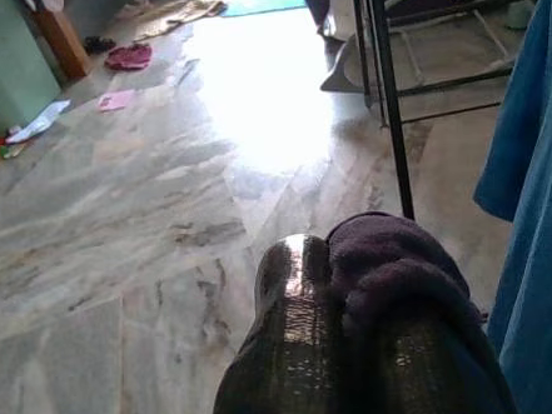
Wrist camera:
[request] Kindly provide the distance between the surface at column 170, row 397 and the surface at column 451, row 294. In centimetres, please. Format: JSON
[reply] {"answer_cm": 92.3}
[request] In this picture, how far from the camera is the surface at column 140, row 247, in centimetres? Format: JSON
[reply] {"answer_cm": 122.5}
[request] Assess if the surface at column 145, row 365 is at a larger distance from the camera than the surface at column 262, row 274. Format: JSON
[reply] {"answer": true}
[request] How far is the surface at column 276, row 198 beyond the surface at column 451, row 294 as seen from the camera, in centimetres? Format: JSON
[reply] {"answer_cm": 117.0}
[request] From the camera's point of view, is the surface at column 113, row 194 or the surface at column 170, row 397 farther away? Format: JSON
[reply] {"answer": "surface at column 113, row 194"}
